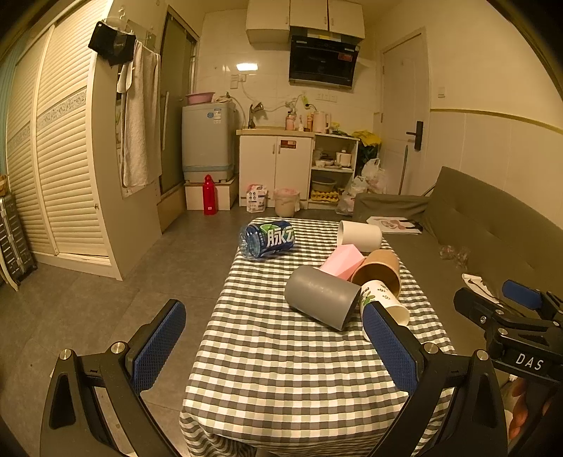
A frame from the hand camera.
### What distance is the spot at <87, 235> from the camera at in mm? Roughly is fine. Number only.
959

### Looking at this photo, is the spot at <176, 277> farther from the camera than the spot at <195, 201>? Yes or no?
No.

### Is the spot at <121, 375> nearer to the camera than the spot at <370, 149>, or the other way round?
spot at <121, 375>

### In this image, is the spot at <346, 240> over 280 millimetres away from the camera? Yes or no?
Yes.

### What is the distance between the camera and the spot at <124, 171> in mm? Roughly is fine. Number only.
1007

